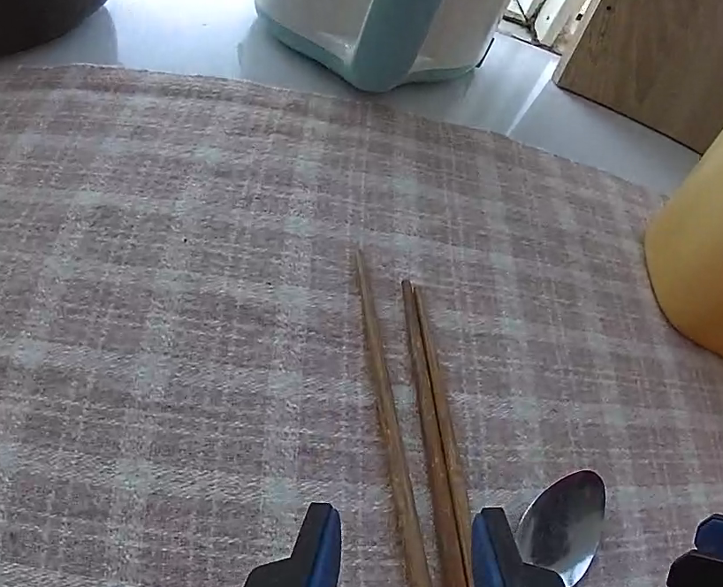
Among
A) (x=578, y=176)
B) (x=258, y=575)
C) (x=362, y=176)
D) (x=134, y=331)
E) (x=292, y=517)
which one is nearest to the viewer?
(x=258, y=575)

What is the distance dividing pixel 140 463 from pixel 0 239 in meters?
0.118

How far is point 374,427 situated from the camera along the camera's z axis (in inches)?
7.42

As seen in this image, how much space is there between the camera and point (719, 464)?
22.2cm

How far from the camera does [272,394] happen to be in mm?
186

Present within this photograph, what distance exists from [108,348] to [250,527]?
81mm

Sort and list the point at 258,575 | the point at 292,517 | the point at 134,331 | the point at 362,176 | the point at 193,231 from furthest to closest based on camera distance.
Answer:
1. the point at 362,176
2. the point at 193,231
3. the point at 134,331
4. the point at 292,517
5. the point at 258,575

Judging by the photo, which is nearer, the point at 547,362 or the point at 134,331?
the point at 134,331

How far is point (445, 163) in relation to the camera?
0.293 m

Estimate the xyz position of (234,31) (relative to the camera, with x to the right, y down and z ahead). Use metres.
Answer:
(-0.087, -0.180, 0.333)

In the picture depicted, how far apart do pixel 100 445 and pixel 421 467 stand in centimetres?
11.1

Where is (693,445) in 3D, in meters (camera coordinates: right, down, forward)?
(0.163, 0.070, 0.224)

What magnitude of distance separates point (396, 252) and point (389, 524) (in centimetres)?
11.9

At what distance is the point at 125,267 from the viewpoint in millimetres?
201

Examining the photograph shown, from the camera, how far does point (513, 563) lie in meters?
0.089

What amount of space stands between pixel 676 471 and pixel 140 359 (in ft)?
0.768

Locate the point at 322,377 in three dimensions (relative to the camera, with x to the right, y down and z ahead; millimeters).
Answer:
(-14, 30, 195)

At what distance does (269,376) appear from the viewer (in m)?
0.190

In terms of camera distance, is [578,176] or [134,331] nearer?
[134,331]

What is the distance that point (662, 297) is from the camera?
0.273 metres

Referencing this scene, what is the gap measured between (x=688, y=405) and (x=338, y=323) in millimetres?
184

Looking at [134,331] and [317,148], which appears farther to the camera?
[317,148]

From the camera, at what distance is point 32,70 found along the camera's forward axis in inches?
10.31
